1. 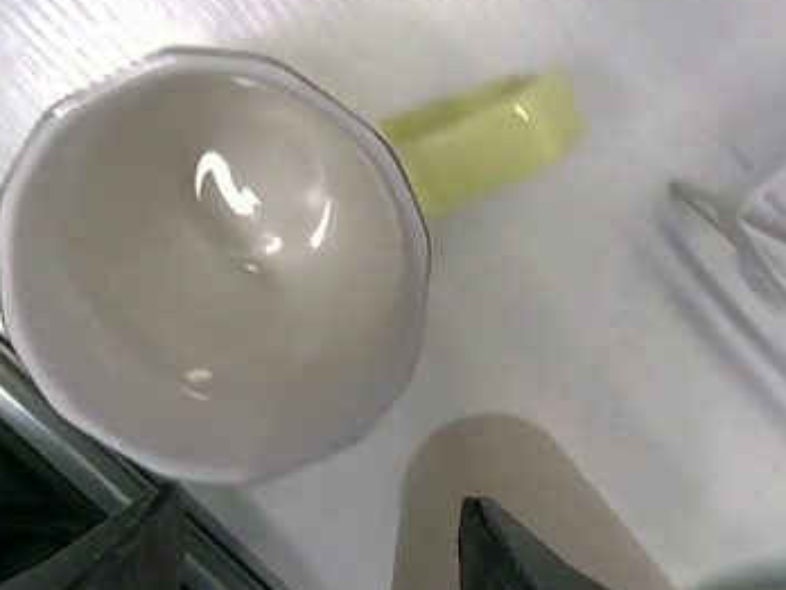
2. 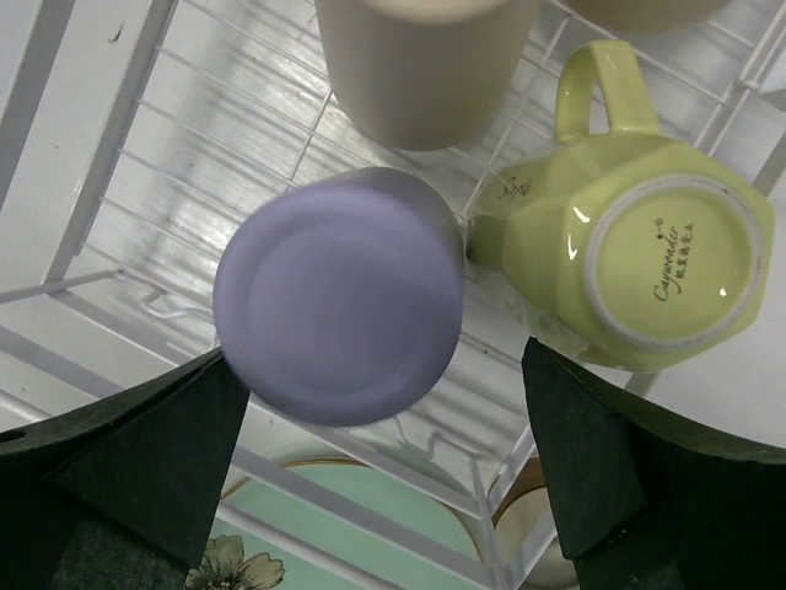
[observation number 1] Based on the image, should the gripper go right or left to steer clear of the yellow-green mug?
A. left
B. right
B. right
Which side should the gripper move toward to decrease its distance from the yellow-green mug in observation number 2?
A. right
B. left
A. right
